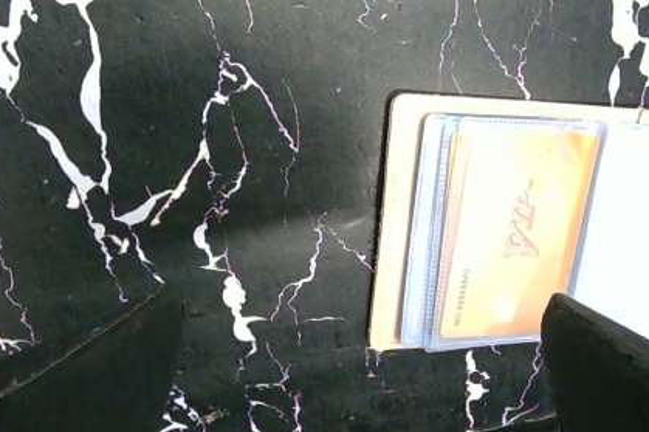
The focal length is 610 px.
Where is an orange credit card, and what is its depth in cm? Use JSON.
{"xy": [521, 177], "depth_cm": 23.1}
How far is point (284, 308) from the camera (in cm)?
24.1
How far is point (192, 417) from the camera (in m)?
0.25
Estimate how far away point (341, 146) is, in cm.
22.3
